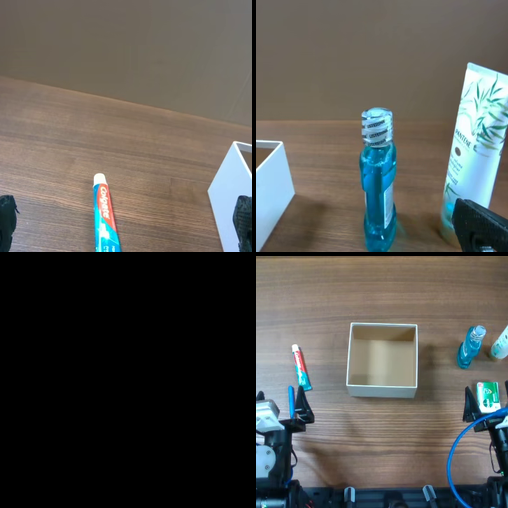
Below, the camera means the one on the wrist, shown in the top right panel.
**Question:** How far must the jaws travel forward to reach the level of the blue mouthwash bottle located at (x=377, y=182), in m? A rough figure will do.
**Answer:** 0.11 m

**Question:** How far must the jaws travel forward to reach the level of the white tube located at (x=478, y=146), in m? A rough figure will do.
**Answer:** 0.11 m

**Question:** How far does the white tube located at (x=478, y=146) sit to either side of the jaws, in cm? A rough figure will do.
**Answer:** right: 12 cm

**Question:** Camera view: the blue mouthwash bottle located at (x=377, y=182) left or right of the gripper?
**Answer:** right

